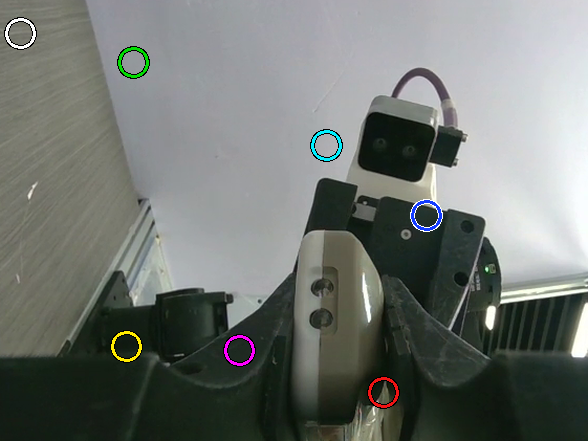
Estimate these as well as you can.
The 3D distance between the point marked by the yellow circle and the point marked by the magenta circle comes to 51 cm.
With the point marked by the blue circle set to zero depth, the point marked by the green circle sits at 46 cm.
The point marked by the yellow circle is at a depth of 55 cm.
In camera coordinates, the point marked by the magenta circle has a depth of 8 cm.
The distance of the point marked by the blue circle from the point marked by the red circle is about 16 cm.
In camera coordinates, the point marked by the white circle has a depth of 48 cm.
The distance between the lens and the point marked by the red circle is 11 cm.
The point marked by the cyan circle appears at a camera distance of 80 cm.
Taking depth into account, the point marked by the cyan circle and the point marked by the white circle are 46 cm apart.
